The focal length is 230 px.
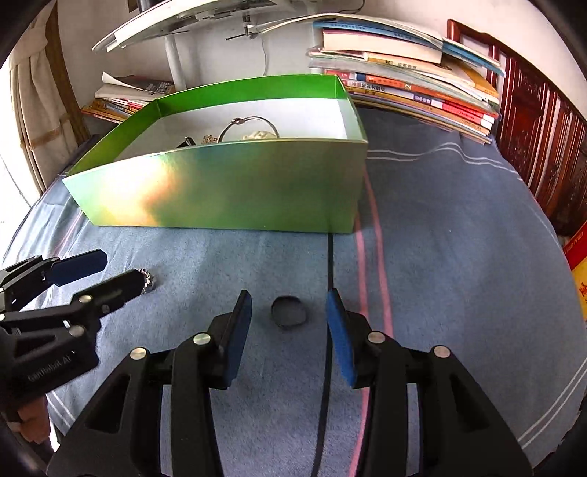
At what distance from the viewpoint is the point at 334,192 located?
0.426 feet

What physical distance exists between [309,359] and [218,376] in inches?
2.39

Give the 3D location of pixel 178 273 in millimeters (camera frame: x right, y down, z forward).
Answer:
(-81, 26, 149)

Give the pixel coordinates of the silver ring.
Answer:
[147, 281]

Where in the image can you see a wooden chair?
(543, 139)

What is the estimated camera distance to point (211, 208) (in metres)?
0.151

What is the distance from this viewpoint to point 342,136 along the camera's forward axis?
0.204 metres

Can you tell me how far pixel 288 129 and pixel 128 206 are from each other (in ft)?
0.701

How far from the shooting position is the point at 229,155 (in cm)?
11.5

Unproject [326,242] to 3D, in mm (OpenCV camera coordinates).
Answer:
(25, 3, 156)

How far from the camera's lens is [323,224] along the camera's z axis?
0.500ft

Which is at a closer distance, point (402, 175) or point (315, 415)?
point (315, 415)

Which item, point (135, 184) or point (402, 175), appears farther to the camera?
point (402, 175)

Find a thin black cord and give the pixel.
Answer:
[273,309]

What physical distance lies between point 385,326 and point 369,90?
0.319 meters

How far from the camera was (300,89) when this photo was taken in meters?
0.248

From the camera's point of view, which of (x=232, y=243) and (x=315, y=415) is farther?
(x=232, y=243)

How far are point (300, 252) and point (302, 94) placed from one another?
0.727ft

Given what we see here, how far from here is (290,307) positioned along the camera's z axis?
0.129m

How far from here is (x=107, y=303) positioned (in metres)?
0.091
